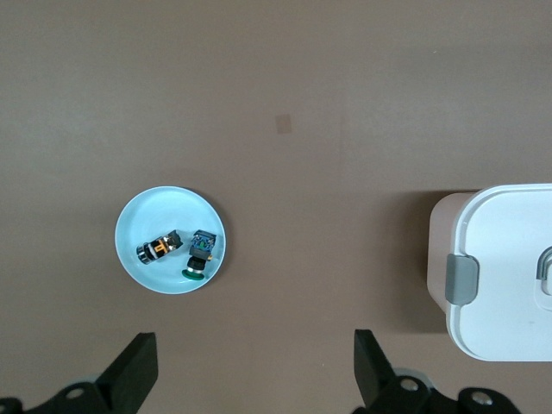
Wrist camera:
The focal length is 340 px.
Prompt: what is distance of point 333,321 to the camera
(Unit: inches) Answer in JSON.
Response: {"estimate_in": 23.3}

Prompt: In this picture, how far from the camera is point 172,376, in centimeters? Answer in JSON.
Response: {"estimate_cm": 61.1}

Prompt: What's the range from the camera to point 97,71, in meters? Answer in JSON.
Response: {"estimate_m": 0.530}

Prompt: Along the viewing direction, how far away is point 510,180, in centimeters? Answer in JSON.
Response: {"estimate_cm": 54.8}

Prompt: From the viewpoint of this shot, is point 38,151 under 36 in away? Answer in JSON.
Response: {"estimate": true}

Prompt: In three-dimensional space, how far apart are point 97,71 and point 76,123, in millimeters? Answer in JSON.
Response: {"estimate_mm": 92}

